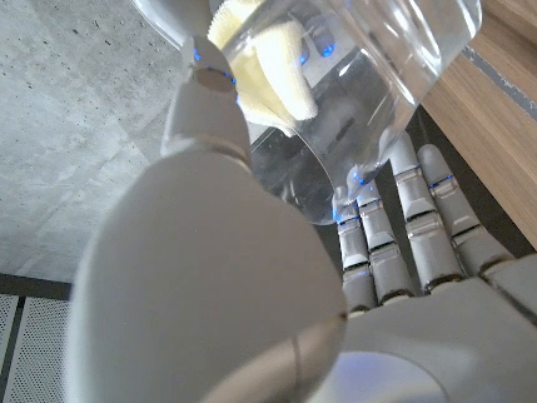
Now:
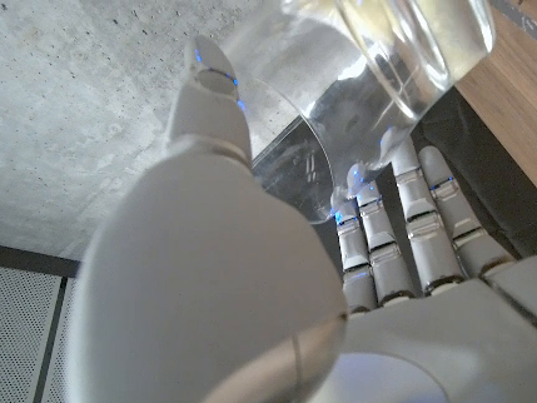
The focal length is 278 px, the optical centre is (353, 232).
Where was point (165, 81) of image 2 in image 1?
[131, 92]
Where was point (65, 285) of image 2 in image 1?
[23, 305]
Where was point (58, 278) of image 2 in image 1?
[14, 298]
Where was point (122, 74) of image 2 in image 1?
[83, 84]
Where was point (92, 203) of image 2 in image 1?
[52, 217]
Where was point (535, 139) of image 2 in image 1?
[480, 146]
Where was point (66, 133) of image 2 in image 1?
[23, 144]
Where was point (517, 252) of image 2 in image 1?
hidden
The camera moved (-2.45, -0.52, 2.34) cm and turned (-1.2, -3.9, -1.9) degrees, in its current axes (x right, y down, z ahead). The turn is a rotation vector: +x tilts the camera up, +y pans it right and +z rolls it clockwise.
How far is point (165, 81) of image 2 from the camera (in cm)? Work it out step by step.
Same point in image 1: (131, 92)
Lens distortion: small, but non-square pixels can throw off triangulation
Estimated depth ≈ 80.3 cm
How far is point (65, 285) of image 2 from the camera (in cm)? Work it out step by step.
Same point in image 1: (23, 305)
Lens distortion: small, but non-square pixels can throw off triangulation
Estimated depth ≈ 115.3 cm
